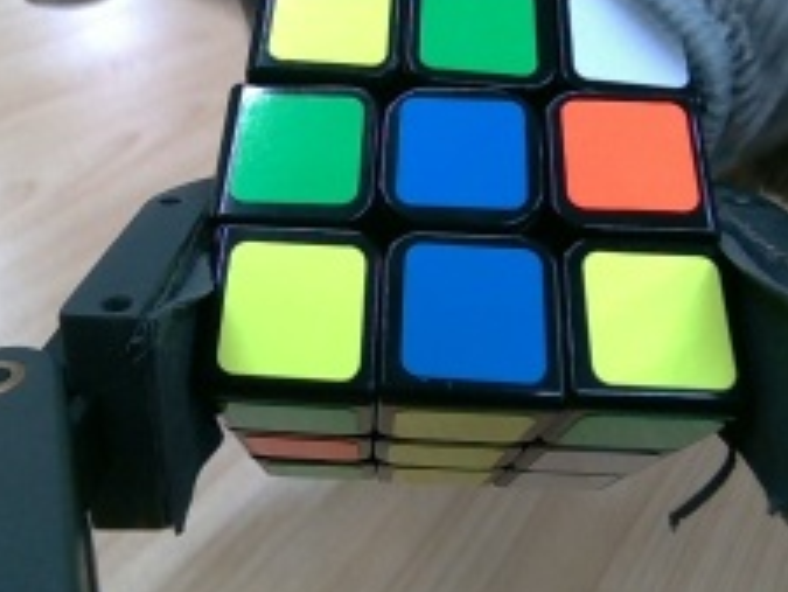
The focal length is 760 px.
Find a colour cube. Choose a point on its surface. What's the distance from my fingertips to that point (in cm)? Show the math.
Where the fingertips would meet: at (441, 234), depth: about 11.2 cm
Colour cube: at (474, 317), depth: about 8.1 cm
Ahead = object depth - fingertip depth = 8.1 - 11.2 = -3.1 cm
Right of the fingertips: about 0.1 cm
Down from the fingertips: about 0.8 cm
Total distance = sqrt(ahead^2 + right^2 + down^2) = sqrt((-3.1)^2 + 0.1^2 + 0.8^2) = 3.2 cm
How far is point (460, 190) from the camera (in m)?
0.088
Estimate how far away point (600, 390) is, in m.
0.078
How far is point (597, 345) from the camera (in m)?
0.080
